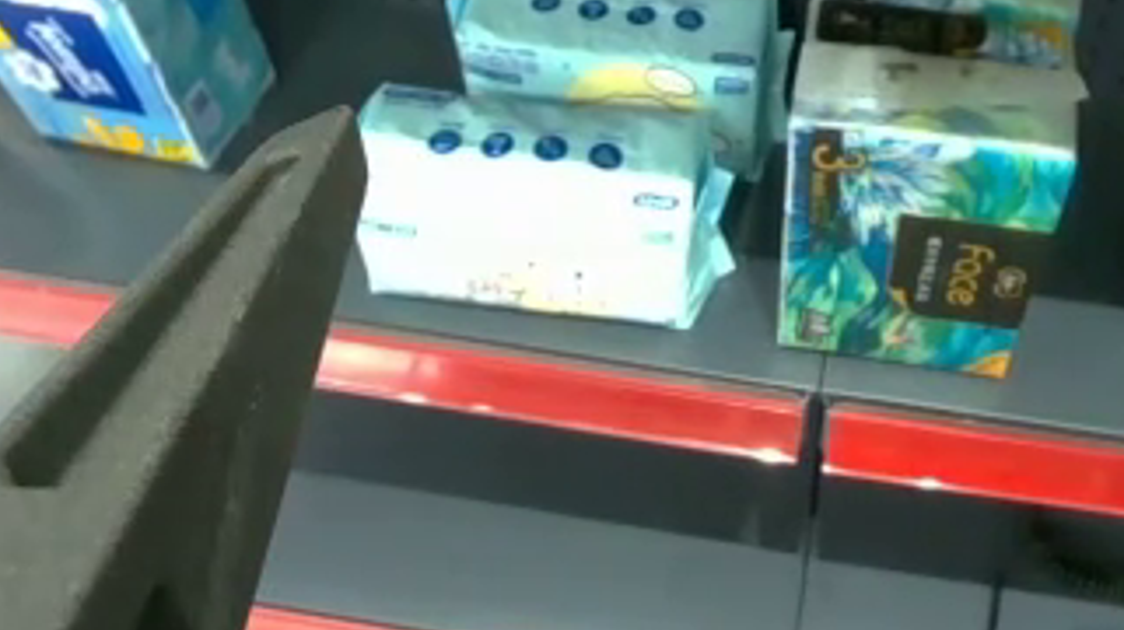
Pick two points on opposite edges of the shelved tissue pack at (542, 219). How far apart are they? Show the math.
Actual span ≈ 12.0 cm
Endpoints: (534, 310), (554, 101)
Span in pixels = √((554 - 534)² + (310 - 101)²) = 210 px
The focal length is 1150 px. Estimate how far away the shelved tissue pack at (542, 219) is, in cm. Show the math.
Distance = focal length × actual span / span in pixels = 1150 × 12.0 / 210 = 65.7 cm
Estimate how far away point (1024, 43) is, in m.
0.553
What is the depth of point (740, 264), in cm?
70.1
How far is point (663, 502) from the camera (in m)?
0.984
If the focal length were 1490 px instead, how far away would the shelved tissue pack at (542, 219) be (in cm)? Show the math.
Distance = focal length × actual span / span in pixels = 1490 × 12.0 / 210 = 85.1 cm
